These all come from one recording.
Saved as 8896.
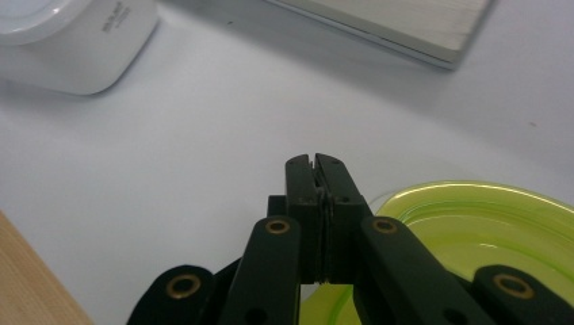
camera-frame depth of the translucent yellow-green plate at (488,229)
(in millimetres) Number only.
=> 131
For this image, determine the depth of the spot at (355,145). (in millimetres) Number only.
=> 181
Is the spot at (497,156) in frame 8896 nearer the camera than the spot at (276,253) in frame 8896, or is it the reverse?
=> spot at (276,253) in frame 8896
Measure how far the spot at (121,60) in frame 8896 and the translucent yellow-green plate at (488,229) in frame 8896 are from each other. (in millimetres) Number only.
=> 249
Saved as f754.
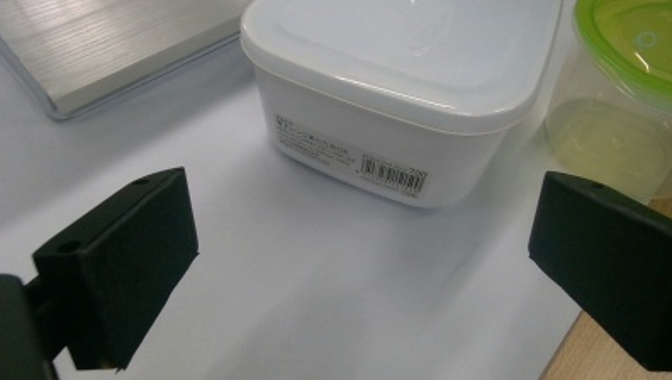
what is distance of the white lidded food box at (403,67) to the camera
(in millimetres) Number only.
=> 127
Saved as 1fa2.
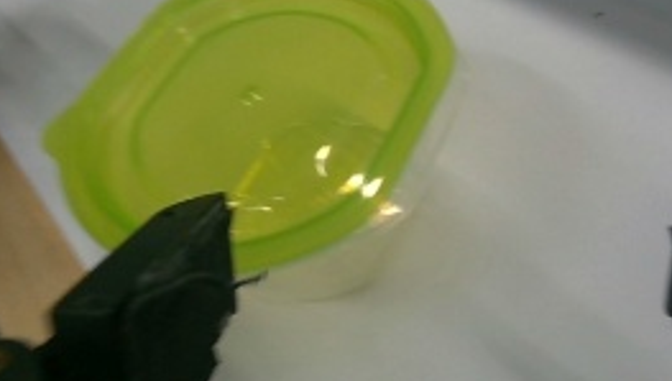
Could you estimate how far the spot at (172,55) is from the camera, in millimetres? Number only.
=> 174
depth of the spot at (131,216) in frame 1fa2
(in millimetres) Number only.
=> 150
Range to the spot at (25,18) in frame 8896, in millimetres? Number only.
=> 165
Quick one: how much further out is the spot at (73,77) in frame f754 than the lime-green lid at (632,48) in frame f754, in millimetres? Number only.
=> 47
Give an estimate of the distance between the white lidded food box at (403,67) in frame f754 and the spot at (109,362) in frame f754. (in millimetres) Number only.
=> 115
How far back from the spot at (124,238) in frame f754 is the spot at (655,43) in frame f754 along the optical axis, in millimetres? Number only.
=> 85
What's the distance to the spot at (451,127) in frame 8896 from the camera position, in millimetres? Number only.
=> 179
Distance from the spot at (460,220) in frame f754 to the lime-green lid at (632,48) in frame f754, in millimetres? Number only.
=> 97
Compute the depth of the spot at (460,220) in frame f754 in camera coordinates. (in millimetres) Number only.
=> 166
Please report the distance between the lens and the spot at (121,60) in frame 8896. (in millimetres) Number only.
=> 213
